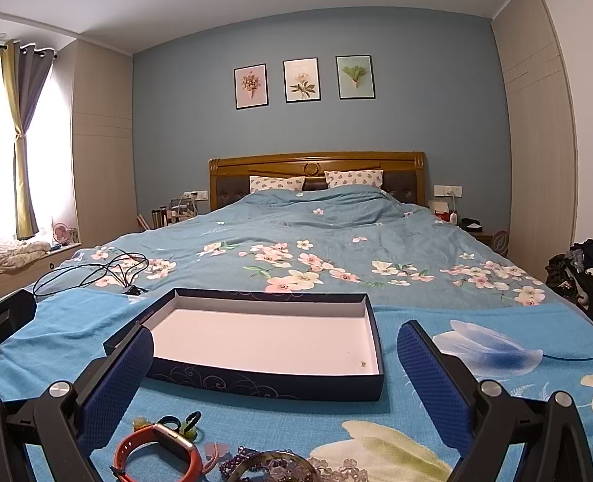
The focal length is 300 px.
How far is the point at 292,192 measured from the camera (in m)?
2.167

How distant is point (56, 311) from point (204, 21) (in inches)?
109.98

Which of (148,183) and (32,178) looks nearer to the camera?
(32,178)

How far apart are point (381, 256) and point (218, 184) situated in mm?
1860

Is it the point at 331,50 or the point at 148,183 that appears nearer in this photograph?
the point at 331,50

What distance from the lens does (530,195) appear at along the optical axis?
180.3 cm

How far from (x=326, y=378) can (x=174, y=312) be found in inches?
11.31

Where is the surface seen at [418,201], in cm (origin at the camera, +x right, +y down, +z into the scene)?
(95.4, -30.4, 220.8)

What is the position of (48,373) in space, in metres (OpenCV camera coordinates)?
(-0.286, 0.156, 0.236)

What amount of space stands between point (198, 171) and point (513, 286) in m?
2.588

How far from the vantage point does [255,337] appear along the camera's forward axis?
362mm

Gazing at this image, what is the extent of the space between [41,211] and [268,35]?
2567 mm

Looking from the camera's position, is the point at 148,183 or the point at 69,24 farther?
the point at 148,183

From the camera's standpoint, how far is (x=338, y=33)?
2.110 metres

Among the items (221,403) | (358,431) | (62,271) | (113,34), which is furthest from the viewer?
(113,34)

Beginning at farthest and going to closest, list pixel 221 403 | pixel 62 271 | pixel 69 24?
pixel 69 24
pixel 62 271
pixel 221 403

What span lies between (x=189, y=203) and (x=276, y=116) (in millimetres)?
1138

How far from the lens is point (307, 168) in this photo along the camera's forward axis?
234.4 cm

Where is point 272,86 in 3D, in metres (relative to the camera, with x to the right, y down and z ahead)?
(-0.184, -1.323, 2.328)

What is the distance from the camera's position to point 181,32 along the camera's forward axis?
7.351 ft

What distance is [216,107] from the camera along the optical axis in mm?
2459

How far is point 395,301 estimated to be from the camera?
618 millimetres

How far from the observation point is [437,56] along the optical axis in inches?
78.56
